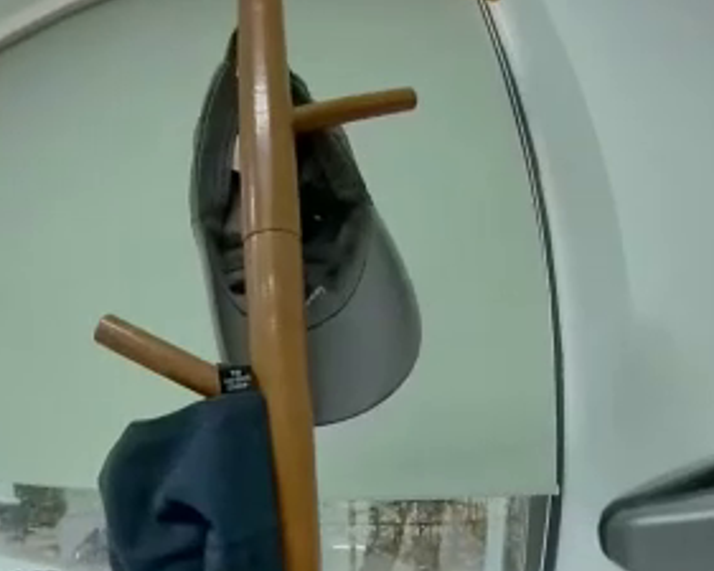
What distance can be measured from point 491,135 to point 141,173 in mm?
844

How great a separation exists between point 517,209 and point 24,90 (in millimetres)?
1571

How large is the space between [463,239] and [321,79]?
0.535 metres

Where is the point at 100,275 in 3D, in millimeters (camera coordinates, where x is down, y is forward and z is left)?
(-55, 822, 614)

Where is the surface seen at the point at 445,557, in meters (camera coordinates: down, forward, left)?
(0.755, 0.918, -0.288)

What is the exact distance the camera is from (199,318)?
79.0 cm

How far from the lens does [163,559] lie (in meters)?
0.122

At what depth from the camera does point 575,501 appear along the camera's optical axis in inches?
26.39

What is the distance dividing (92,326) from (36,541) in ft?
3.093

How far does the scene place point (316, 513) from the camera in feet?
0.555

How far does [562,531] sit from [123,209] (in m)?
1.276

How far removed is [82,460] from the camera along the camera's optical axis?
2.277 feet

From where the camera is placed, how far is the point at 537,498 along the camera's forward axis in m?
0.764

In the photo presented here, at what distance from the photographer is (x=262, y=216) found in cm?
20.6

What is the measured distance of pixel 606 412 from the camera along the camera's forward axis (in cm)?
63.2

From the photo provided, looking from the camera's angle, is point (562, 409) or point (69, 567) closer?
point (562, 409)

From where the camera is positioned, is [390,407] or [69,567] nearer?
[390,407]

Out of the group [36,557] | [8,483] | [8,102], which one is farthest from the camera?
[8,102]

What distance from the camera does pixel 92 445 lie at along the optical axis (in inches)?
27.76

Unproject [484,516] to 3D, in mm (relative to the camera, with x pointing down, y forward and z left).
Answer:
(628, 947, -387)

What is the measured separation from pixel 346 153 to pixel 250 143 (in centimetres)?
8.5

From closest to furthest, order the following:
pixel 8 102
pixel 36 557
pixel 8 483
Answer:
pixel 8 483 → pixel 36 557 → pixel 8 102

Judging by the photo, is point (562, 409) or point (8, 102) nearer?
point (562, 409)
